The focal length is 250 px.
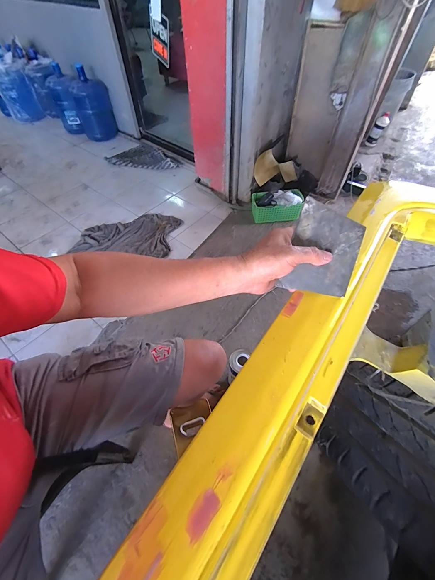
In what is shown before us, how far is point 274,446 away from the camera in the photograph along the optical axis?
26.2 centimetres

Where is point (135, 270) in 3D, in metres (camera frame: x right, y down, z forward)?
(-0.106, -0.026, 0.328)

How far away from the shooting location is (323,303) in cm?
36.4

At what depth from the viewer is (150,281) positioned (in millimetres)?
331

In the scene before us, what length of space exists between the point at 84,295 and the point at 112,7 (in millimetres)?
2474

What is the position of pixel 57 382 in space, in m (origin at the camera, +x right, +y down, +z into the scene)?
(-0.275, 0.159, 0.434)

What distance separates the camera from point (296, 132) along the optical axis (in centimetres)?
175.8

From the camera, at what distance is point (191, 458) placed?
0.870ft

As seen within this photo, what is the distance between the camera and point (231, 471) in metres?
0.249

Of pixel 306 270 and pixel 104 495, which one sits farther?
pixel 104 495

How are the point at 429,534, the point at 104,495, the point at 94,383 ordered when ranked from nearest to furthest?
the point at 429,534
the point at 94,383
the point at 104,495

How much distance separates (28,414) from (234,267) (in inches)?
16.13

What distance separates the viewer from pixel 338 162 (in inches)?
66.29

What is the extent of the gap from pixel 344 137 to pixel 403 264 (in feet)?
2.810

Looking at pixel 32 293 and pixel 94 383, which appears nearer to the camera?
pixel 32 293

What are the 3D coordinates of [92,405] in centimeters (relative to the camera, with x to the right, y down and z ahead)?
(-21.6, 20.0, 43.7)

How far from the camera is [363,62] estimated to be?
130.8 centimetres

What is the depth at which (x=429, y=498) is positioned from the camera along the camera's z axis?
0.309m

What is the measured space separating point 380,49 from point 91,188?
183.7 centimetres

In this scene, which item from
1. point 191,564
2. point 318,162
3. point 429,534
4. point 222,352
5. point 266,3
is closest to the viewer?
point 191,564

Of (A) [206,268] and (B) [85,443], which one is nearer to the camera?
(A) [206,268]

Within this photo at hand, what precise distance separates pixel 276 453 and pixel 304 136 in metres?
2.001

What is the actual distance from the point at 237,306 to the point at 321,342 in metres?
0.869
